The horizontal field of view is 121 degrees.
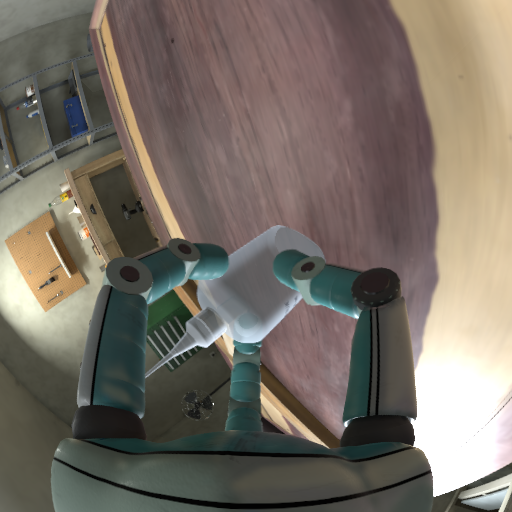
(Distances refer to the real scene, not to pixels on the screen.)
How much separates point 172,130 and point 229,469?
266mm

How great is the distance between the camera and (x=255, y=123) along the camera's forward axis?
14.2cm

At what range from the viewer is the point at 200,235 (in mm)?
296

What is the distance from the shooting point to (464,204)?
77mm

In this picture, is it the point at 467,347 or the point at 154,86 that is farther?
the point at 154,86

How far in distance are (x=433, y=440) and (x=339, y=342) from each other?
0.174 m

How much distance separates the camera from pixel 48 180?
1.761m

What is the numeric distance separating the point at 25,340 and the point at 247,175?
318.0 centimetres

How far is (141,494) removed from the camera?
1.7 cm

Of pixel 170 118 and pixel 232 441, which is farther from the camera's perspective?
pixel 170 118

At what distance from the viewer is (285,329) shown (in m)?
0.260

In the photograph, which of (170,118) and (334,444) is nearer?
(170,118)

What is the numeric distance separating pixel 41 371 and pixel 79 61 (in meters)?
3.651

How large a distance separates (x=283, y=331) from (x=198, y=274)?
18.3 centimetres

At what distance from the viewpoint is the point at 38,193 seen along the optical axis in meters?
1.711

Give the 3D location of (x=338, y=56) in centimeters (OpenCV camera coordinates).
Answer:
(3.9, -9.4, 8.2)

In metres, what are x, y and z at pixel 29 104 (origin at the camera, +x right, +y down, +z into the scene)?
(-2.271, -1.519, 1.298)

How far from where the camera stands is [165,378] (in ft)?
9.871

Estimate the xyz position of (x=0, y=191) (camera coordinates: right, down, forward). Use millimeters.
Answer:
(-2589, -654, 1393)

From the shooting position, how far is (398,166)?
3.70 inches

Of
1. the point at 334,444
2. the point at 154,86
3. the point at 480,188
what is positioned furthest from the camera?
the point at 334,444

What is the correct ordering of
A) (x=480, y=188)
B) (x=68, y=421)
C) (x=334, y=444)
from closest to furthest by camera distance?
(x=480, y=188)
(x=334, y=444)
(x=68, y=421)

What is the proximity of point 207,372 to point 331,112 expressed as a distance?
156.69 inches
